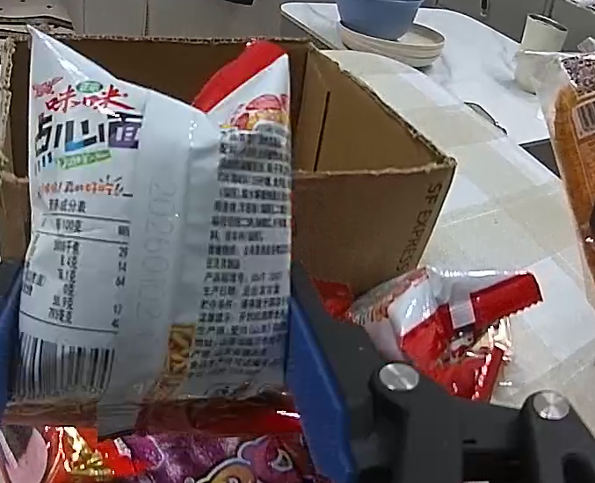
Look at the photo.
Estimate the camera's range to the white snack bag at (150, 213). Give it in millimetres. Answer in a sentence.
The white snack bag at (150, 213) sits 98 mm from the camera.
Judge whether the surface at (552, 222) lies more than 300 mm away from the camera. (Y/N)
Y
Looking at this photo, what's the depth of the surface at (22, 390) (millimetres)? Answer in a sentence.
Measured from the camera, the surface at (22, 390) is 92 mm away.
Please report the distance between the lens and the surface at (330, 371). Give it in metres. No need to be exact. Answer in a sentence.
The surface at (330, 371) appears at a camera distance of 0.09 m.
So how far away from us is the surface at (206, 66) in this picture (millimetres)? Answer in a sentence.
The surface at (206, 66) lies at roughly 393 mm from the camera.
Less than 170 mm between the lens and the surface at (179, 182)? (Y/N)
Y
